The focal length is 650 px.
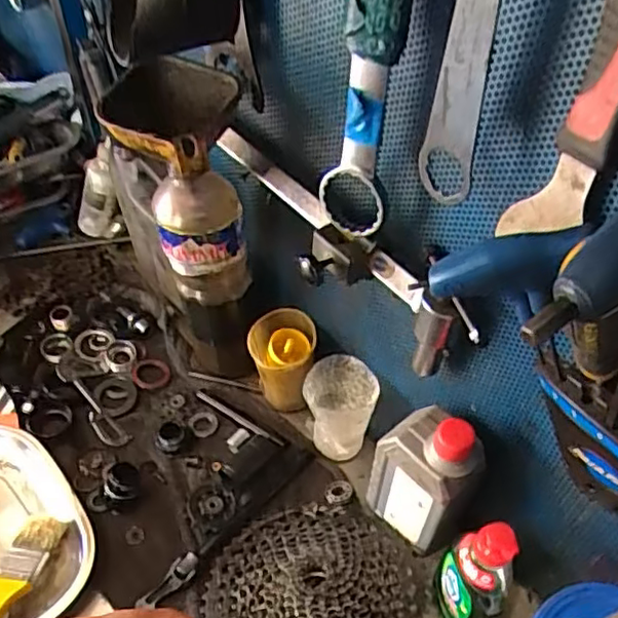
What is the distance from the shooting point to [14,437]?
0.638 m

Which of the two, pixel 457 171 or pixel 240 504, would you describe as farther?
pixel 240 504

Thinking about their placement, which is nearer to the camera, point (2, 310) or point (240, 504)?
point (240, 504)

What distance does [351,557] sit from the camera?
1.779 ft

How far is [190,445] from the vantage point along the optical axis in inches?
26.73

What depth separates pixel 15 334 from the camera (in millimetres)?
779

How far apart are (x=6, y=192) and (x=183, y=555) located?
20.55 inches

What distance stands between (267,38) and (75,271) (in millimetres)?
425

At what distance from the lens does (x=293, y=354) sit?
0.665 m

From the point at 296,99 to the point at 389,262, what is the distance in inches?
6.38

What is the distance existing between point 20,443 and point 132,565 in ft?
0.552

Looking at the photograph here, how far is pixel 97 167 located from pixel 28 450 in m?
0.353

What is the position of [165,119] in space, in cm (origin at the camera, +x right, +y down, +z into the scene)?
(-12.5, -15.9, 63.0)

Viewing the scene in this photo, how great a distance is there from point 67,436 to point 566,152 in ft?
1.791

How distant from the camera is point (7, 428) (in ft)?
2.125

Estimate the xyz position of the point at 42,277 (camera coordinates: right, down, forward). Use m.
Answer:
(-0.320, -0.027, 0.831)

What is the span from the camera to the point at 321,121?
22.34 inches

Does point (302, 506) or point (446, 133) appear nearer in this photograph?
point (446, 133)

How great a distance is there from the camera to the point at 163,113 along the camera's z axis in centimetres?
62.2

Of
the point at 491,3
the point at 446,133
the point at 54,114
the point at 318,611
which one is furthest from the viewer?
the point at 54,114

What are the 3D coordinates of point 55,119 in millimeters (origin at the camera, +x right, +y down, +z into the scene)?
(-308, -220, 881)

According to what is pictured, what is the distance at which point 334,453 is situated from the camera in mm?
651

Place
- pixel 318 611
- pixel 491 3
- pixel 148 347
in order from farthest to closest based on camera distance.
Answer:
pixel 148 347
pixel 318 611
pixel 491 3
